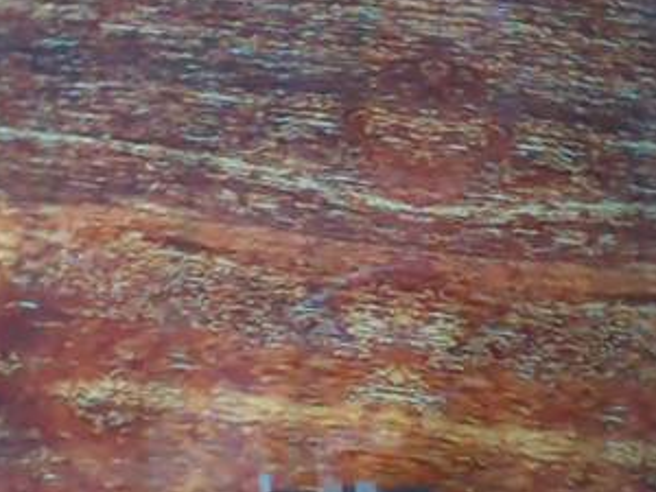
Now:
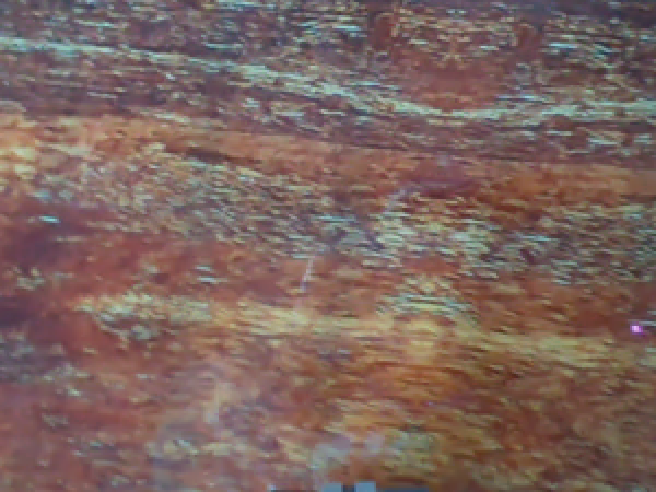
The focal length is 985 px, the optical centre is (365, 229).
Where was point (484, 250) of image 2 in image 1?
[451, 343]
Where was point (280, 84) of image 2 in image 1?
[257, 177]
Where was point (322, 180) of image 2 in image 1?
[295, 271]
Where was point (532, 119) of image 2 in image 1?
[500, 217]
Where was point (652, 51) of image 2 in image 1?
[616, 155]
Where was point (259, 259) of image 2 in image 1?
[232, 347]
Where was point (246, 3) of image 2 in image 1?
[225, 98]
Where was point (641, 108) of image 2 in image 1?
[605, 209]
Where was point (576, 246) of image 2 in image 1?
[540, 341]
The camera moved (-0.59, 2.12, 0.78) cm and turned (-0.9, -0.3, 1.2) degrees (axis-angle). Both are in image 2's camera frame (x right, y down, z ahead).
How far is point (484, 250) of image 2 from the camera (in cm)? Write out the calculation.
In image 1: (451, 343)
Lens distortion: small
Corrected for the turn = (451, 343) rotated by (0.9, 0.3, -1.2) degrees = (458, 326)
Disparity in y = 326 - 250 = 76 px
Pixels from centre = 326 - 229 = 97 px
Depth = (focal length · move down - pixels from centre · move ahead) / disparity = (985 · 2.12 - 97 · 0.78) / 76 = (2088.2 - 75.66) / 76 = 2012.54 / 76 = 26.5 cm
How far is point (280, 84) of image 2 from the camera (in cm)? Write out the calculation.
In image 1: (257, 177)
Lens distortion: small
Corrected for the turn = (257, 177) rotated by (0.9, 0.3, -1.2) degrees = (261, 164)
Disparity in y = 164 - 84 = 80 px
Pixels from centre = 164 - 229 = -65 px
Depth = (focal length · move down - pixels from centre · move ahead) / disparity = (985 · 2.12 - (-65) · 0.78) / 80 = (2088.2 - (-50.7)) / 80 = 2138.9 / 80 = 26.7 cm
